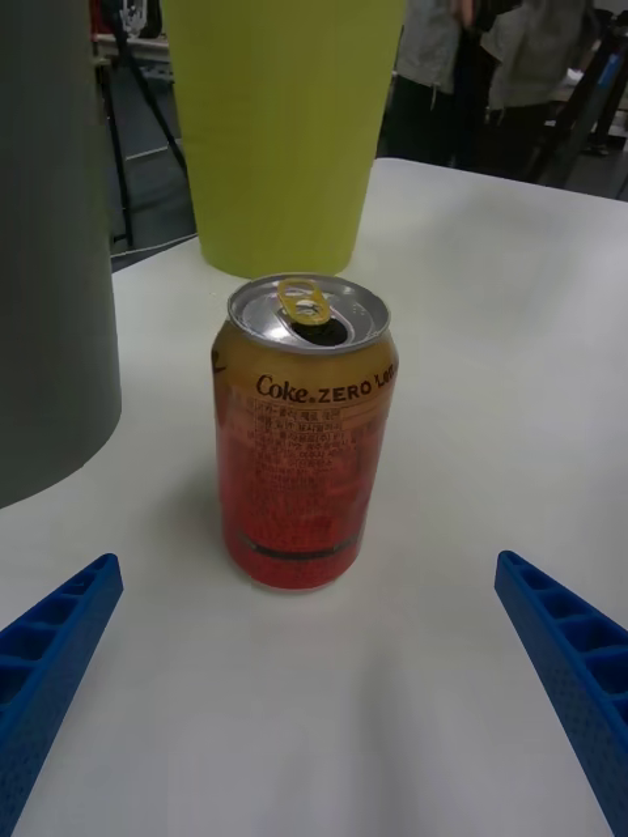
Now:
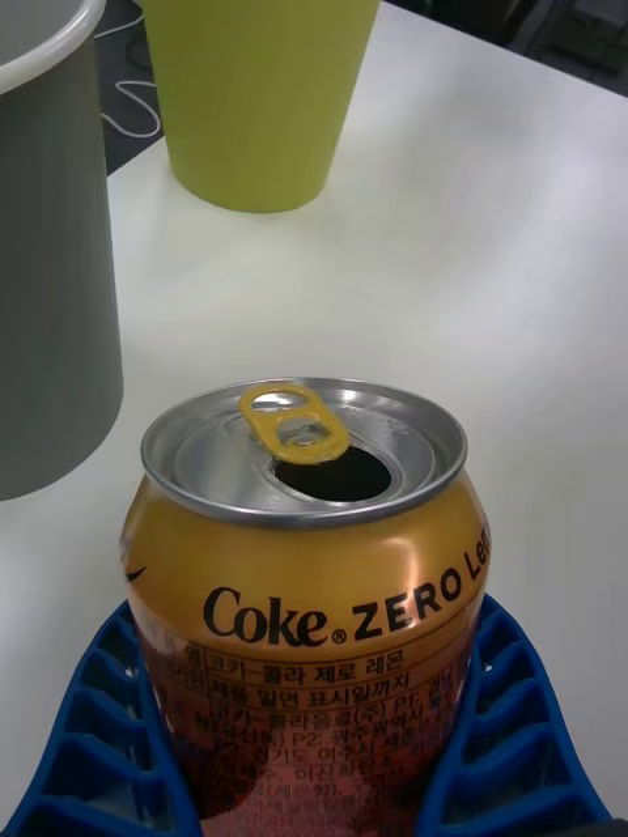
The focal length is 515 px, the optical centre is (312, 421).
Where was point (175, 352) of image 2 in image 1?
[184, 384]
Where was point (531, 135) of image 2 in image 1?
[553, 231]
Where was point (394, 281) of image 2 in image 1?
[425, 330]
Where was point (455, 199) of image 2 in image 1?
[483, 272]
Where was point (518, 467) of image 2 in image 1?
[601, 497]
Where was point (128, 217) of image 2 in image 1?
[155, 286]
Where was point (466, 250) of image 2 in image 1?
[500, 307]
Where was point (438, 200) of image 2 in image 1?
[466, 273]
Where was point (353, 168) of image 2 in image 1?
[378, 253]
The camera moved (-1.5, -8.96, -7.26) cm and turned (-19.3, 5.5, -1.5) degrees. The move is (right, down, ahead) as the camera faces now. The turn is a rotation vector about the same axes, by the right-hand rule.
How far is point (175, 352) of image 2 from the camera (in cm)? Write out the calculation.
In image 1: (184, 384)
Lens distortion: small
With the camera's turn undone = (184, 384) rotated by (19.3, -5.5, 1.5) degrees = (119, 189)
Disparity in y = 189 - 352 = -163 px
Pixels from centre = 189 - 421 = -232 px
Depth = (focal length * move down - pixels from centre * move ahead) / disparity = (515 * (-8.96) - (-232) * (-7.26)) / (-163) = (-4614.4 - 1684.32) / (-163) = -6298.72 / (-163) = 38.6 cm
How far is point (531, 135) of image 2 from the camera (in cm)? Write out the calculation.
In image 1: (553, 231)
Lens distortion: small
With the camera's turn undone = (553, 231) rotated by (19.3, -5.5, 1.5) degrees = (545, 19)
Disparity in y = 19 - 135 = -116 px
Pixels from centre = 19 - 421 = -402 px
Depth = (focal length * move down - pixels from centre * move ahead) / disparity = (515 * (-8.96) - (-402) * (-7.26)) / (-116) = (-4614.4 - 2918.52) / (-116) = -7532.92 / (-116) = 64.9 cm
